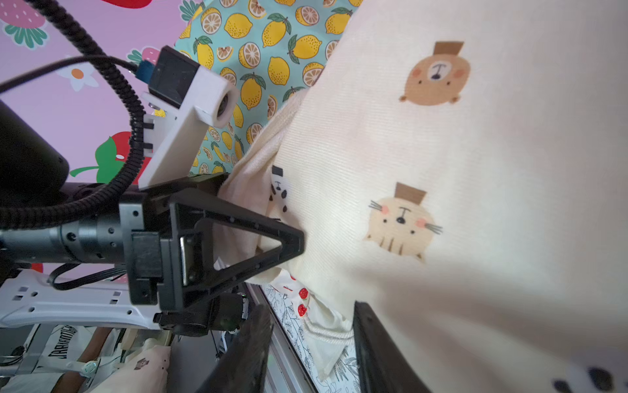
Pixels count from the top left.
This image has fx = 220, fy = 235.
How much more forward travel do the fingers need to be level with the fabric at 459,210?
2.0cm
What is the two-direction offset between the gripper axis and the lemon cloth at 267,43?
4.6cm left; 11.6cm up
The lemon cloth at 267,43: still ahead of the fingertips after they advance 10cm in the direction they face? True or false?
True
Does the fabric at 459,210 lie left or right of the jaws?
Right
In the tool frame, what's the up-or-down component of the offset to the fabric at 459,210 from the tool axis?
4.0cm up
